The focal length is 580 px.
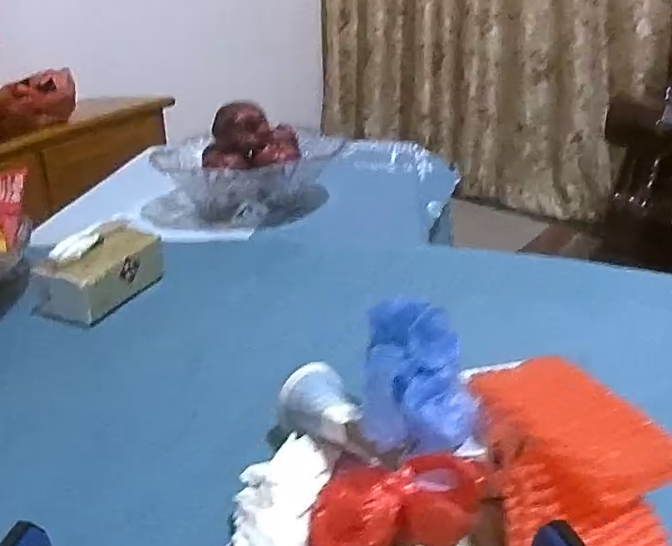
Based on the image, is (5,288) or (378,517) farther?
(5,288)

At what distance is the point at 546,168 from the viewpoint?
7.377 feet

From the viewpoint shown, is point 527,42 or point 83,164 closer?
point 83,164

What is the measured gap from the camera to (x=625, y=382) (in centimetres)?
43.0

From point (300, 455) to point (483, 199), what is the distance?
2275mm

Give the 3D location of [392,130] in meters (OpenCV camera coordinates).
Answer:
(0.261, -0.659, 2.597)

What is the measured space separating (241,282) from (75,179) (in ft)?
3.198

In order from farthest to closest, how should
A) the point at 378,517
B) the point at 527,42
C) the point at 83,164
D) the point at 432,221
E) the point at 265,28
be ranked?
the point at 265,28, the point at 527,42, the point at 83,164, the point at 432,221, the point at 378,517

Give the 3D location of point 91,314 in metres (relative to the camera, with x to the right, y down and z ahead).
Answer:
(-0.234, 0.035, 0.522)

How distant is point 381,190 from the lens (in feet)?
2.915

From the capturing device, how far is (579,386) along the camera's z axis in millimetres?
296

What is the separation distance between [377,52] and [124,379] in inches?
93.07

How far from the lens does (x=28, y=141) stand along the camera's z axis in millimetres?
1223

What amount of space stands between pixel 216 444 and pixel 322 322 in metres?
0.173

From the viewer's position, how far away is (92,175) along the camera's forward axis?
1.396 m

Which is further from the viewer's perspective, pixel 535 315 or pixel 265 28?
pixel 265 28

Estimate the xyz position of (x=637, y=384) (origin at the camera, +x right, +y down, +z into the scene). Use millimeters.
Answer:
(252, 83, 428)

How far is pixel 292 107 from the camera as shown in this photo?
102.19 inches

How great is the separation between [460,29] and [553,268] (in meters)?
1.962

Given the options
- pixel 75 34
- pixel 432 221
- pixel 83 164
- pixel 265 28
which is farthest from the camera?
pixel 265 28

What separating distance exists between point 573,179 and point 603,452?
7.168 feet

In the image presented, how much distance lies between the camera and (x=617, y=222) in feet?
4.368

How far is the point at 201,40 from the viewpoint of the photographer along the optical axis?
6.791 ft
